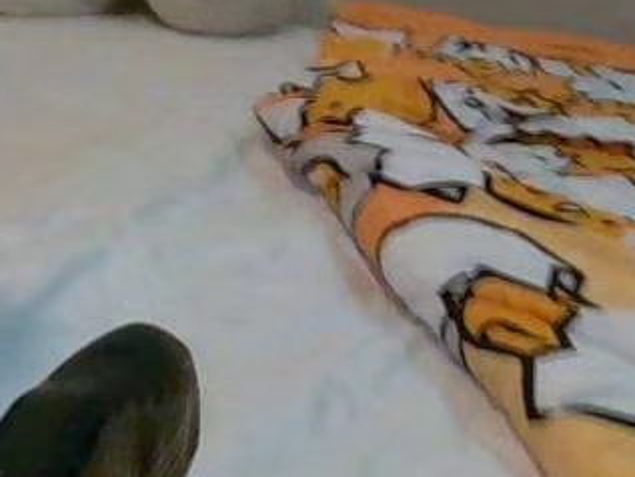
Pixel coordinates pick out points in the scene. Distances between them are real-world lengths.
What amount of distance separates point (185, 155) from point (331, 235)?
0.185 metres

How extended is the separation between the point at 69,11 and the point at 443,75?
0.522 meters

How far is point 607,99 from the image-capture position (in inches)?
35.89

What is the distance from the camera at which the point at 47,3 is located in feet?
3.620

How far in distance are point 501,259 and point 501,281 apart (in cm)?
2.1

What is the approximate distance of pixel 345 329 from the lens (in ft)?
1.389

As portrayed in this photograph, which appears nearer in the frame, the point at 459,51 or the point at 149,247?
the point at 149,247

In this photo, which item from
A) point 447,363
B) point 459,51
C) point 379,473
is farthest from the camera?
point 459,51

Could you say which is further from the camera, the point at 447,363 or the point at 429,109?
the point at 429,109

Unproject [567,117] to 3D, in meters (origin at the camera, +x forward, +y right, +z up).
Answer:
(0.826, 0.256, 0.124)

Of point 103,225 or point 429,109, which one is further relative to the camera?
point 429,109

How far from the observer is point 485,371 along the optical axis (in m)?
0.362

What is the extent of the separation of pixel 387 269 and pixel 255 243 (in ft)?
0.330

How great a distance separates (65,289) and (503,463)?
0.255 m

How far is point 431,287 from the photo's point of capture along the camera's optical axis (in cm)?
41.7

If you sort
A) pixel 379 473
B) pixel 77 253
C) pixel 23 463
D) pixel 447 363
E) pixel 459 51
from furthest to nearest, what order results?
pixel 459 51
pixel 77 253
pixel 447 363
pixel 379 473
pixel 23 463

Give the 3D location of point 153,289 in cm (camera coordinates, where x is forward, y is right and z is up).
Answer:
(45.7, -8.9, -2.9)

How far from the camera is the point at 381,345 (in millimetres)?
409

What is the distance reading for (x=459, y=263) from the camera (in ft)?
1.391

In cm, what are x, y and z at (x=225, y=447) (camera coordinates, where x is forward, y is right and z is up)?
(33.4, -3.7, -8.6)

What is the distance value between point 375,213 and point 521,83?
1.630 feet

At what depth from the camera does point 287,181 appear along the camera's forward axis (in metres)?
0.627

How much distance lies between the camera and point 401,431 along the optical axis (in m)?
0.345
